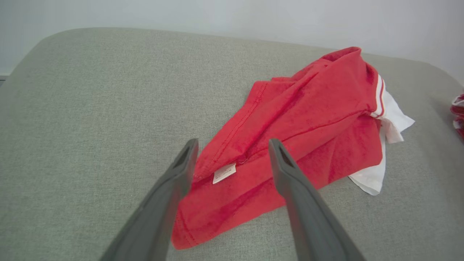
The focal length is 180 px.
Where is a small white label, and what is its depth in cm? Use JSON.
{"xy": [224, 172], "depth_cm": 17.8}
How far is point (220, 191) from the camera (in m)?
0.171
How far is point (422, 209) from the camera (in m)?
0.219
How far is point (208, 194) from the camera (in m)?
0.170
